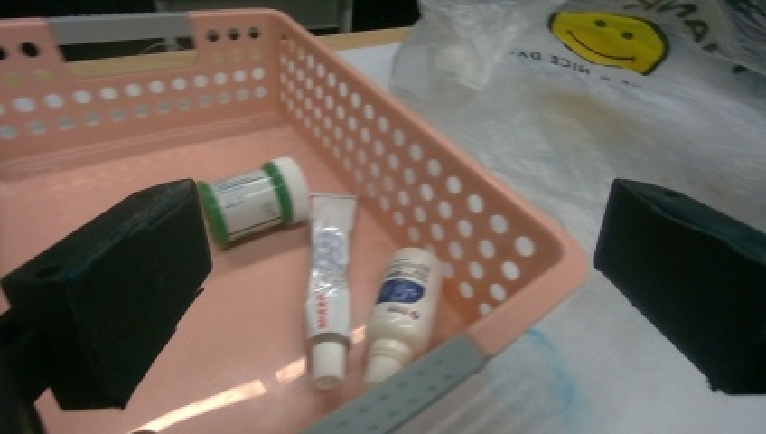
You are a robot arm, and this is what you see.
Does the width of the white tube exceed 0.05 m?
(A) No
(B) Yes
A
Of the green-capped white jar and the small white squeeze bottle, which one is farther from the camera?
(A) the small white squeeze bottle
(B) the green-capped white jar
B
